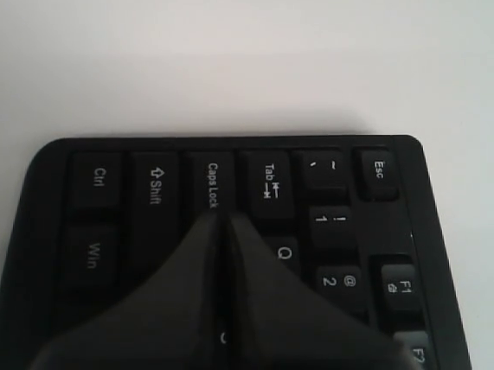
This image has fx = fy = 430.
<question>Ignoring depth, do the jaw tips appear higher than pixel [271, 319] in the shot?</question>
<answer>Yes.</answer>
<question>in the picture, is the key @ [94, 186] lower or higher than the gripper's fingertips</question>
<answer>In the picture, the key @ [94, 186] appears higher than the gripper's fingertips.</answer>
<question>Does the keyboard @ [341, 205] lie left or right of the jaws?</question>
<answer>Should be right.</answer>
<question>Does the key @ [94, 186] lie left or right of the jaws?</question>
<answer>Should be left.</answer>
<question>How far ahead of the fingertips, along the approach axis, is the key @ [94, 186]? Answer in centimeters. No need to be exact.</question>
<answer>3 centimeters or so.</answer>
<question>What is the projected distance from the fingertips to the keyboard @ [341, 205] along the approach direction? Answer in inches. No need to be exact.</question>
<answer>1 inch forward.</answer>
